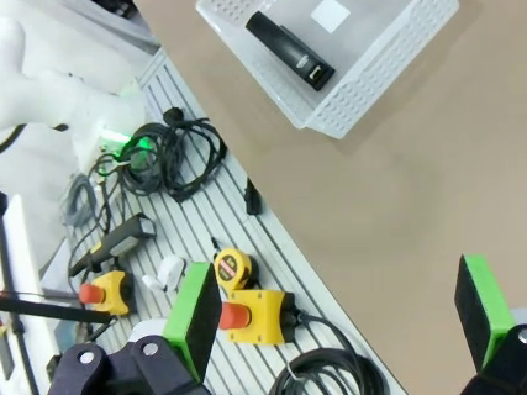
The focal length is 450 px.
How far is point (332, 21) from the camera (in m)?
0.535
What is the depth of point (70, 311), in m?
0.605
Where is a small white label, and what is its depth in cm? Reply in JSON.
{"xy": [331, 14], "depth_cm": 54.0}
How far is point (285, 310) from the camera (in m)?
0.576
